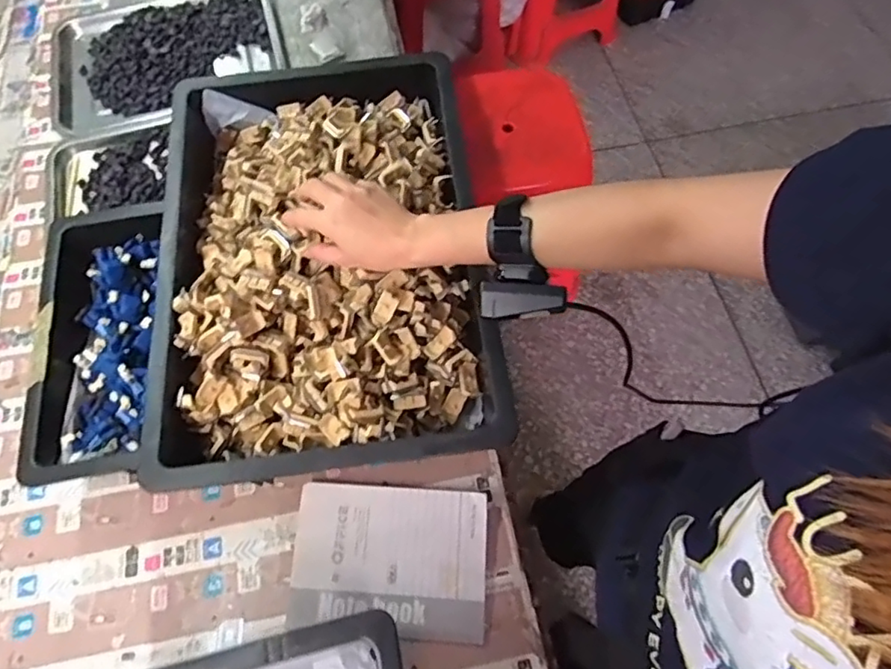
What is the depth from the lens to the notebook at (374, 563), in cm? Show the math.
Edges: (292, 561), (486, 561)
Real size across the line of sight: about 20.0 cm
Apparent size = 486 - 292 = 194 px
Focal length: about 580 px
Depth = focal length * real size / apparent size = 580 * 20.0 / 194 = 59.8 cm
